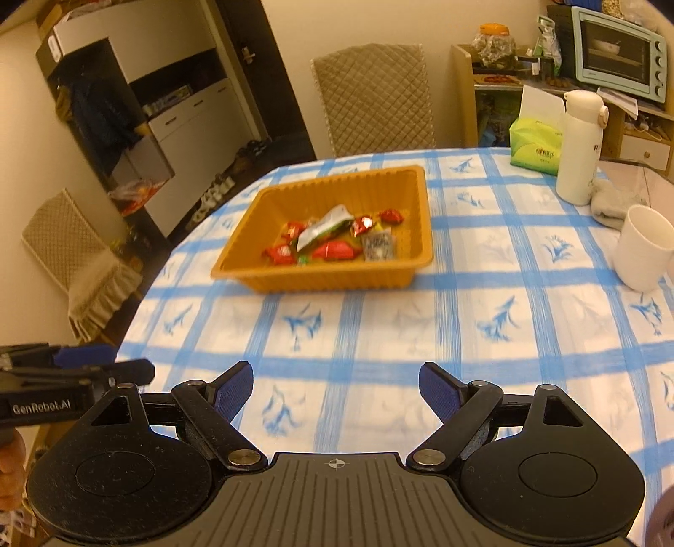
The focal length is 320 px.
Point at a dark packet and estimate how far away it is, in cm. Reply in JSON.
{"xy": [379, 246], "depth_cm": 40.1}
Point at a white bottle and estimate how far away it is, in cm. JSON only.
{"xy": [579, 147], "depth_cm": 32.5}
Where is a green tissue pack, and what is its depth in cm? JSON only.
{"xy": [535, 145], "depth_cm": 43.6}
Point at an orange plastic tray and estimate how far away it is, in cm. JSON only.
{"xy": [426, 235], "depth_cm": 33.3}
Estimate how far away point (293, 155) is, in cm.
267.9
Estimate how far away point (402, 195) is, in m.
0.462
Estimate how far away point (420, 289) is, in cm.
36.9
